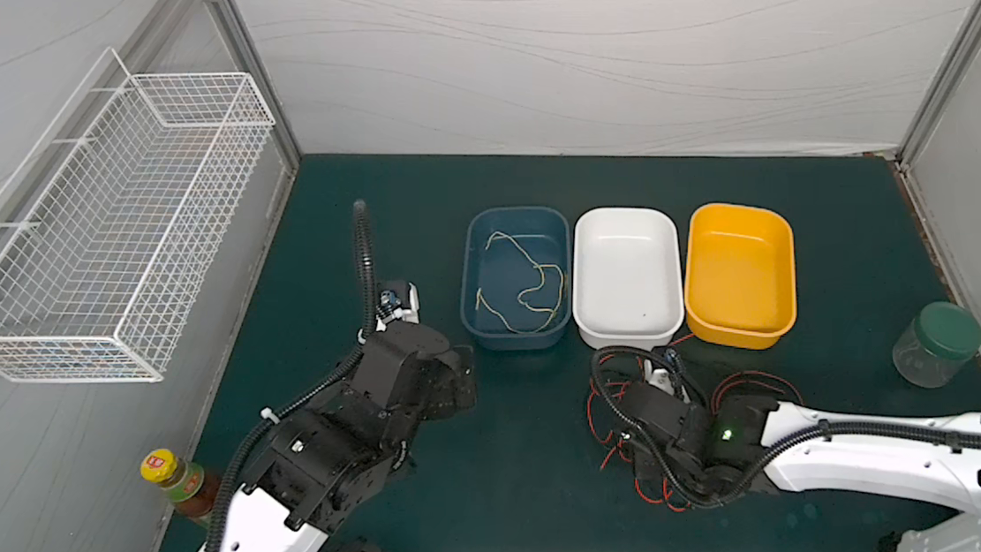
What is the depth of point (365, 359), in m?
0.533
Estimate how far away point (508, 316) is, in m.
0.996
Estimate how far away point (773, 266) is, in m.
1.071
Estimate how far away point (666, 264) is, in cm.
107.3
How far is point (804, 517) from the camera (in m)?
0.826
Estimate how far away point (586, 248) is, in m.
1.090
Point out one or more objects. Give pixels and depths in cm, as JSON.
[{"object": "yellow cable", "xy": [539, 267], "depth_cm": 106.7}, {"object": "blue plastic bin", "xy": [515, 272], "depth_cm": 106.6}, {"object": "green lid glass jar", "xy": [926, 353], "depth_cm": 88.1}]
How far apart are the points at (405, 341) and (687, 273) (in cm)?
54.6
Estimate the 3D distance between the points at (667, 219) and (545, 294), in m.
0.235
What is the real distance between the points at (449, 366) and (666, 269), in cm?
57.2
